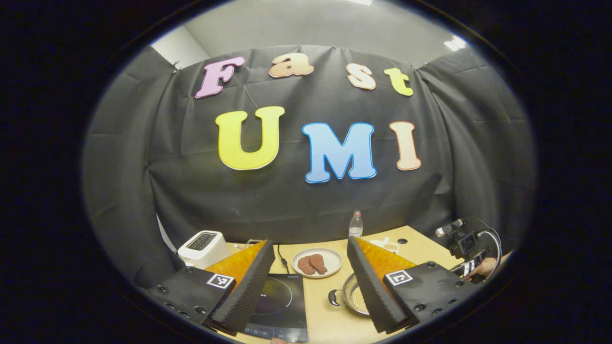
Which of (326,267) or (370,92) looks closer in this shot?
(326,267)

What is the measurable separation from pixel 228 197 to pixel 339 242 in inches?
24.62

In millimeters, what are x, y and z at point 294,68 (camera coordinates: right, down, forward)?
(-68, -708, 696)

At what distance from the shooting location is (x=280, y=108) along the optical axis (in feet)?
2.20

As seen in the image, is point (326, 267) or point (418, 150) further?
point (418, 150)

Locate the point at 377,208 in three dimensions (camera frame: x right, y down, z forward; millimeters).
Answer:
(378, 208, 729)

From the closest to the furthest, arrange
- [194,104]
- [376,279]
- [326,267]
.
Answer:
[376,279]
[326,267]
[194,104]

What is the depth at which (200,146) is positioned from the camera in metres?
0.63

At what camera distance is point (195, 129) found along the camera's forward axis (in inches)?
24.78

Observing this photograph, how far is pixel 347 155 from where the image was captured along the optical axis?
27.92 inches

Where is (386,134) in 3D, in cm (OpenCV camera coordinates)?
(43.0, -23.8, 71.4)

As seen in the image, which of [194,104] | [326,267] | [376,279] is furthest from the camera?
[194,104]

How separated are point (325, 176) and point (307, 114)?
13.93 inches

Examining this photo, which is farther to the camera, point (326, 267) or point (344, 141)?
point (344, 141)

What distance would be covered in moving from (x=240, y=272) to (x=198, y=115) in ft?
2.94

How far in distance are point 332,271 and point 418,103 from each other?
119.6cm

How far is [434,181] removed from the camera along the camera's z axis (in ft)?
2.42

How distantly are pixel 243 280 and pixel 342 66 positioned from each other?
41.96 inches

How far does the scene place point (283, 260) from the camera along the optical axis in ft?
1.79

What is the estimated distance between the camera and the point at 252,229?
722 millimetres

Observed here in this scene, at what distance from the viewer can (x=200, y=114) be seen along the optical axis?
2.076 feet

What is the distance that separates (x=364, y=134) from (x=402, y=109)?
370mm

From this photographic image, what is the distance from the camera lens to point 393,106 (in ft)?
2.32
